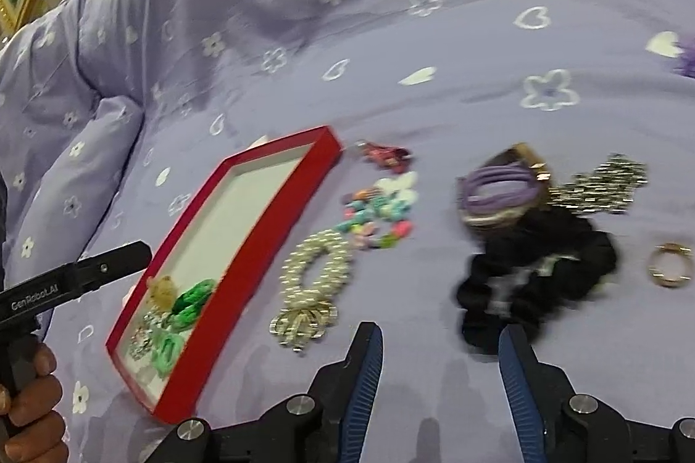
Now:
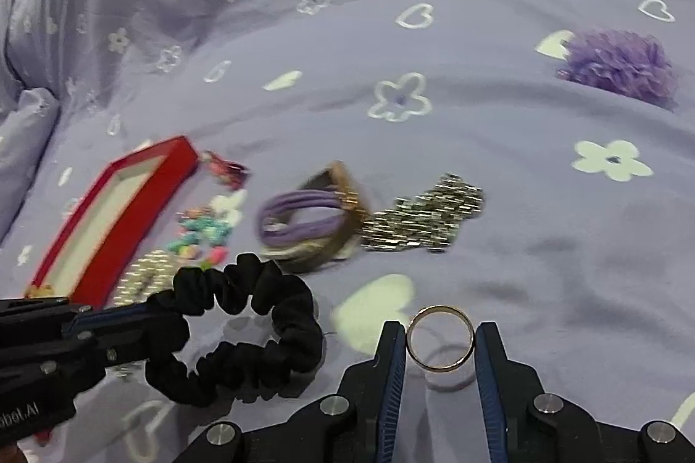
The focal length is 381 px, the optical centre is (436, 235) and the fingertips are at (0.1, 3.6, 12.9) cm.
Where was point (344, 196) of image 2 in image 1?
[539, 168]
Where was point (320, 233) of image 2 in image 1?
[518, 201]
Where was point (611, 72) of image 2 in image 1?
out of view
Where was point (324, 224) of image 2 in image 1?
[521, 194]
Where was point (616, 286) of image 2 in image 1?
out of view
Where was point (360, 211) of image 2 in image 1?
[549, 183]
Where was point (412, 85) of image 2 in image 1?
[557, 79]
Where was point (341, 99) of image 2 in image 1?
[492, 92]
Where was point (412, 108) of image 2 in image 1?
[562, 99]
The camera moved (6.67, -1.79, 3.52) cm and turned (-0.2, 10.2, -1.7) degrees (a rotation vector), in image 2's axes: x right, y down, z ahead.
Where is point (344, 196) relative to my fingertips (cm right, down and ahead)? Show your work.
In image 1: (539, 168)
Lens distortion: small
With the camera's turn undone = (539, 168) rotated by (0.2, -10.2, 1.7) degrees = (471, 171)
Parallax in x = 471 - 344 = 127 px
Pixels from centre = 471 - 436 = 35 px
Depth = (focal length · move right - pixels from centre · move ahead) / parallax = (381 · 6.67 - 35 · 3.52) / 127 = (2541.27 - 123.2) / 127 = 2418.07 / 127 = 19.0 cm
Right of the camera = (x - centre x) · depth / focal length = (344 - 436) · 19.0 / 381 = -4.6 cm
Down from the camera = (y - centre y) · depth / focal length = (196 - 235) · 19.0 / 381 = -1.9 cm
From the fingertips = (right, down, depth) - fingertips = (-4.6, -1.9, 19.0) - (0.1, 3.6, 12.9) = (-4.7, -5.5, 6.1) cm
Would closing now pinch that exact spot? no
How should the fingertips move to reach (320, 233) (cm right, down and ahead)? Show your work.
In image 1: (518, 201)
Lens distortion: small
With the camera's turn undone = (518, 201) rotated by (0.2, -10.2, 1.7) degrees = (450, 202)
Parallax in x = 450 - 320 = 130 px
Pixels from centre = 450 - 436 = 14 px
Depth = (focal length · move right - pixels from centre · move ahead) / parallax = (381 · 6.67 - 14 · 3.52) / 130 = (2541.27 - 49.28) / 130 = 2491.99 / 130 = 19.2 cm
Right of the camera ≈ -6.1 cm
Down from the camera ≈ -0.1 cm
From the fingertips = (right, down, depth) - fingertips = (-6.1, -0.1, 19.2) - (0.1, 3.6, 12.9) = (-6.2, -3.7, 6.3) cm
Would closing now pinch that exact spot? no
